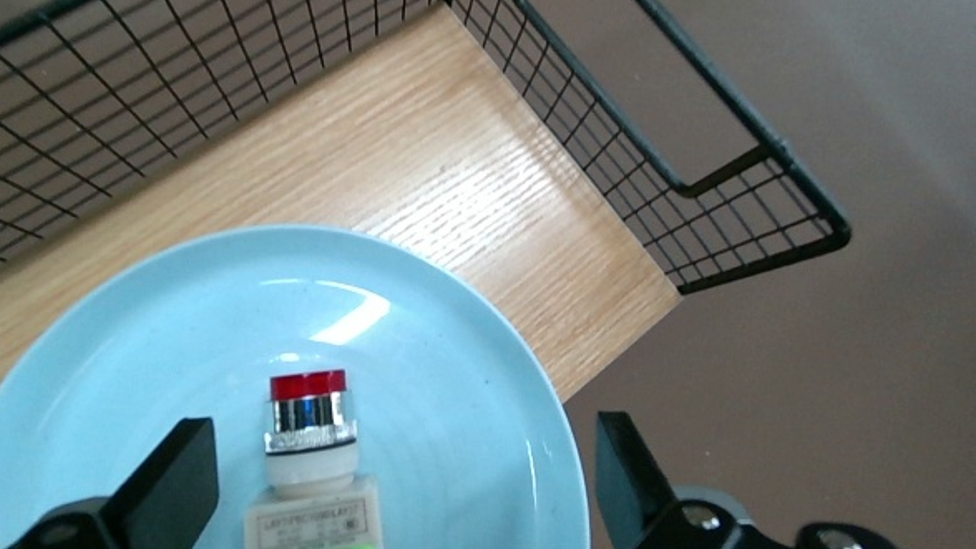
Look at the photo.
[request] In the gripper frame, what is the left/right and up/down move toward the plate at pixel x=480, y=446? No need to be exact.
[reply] Right 2 cm; down 3 cm.
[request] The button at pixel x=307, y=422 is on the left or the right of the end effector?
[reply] Left.
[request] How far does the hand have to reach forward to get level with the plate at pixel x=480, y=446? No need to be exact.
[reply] Roughly 5 cm.
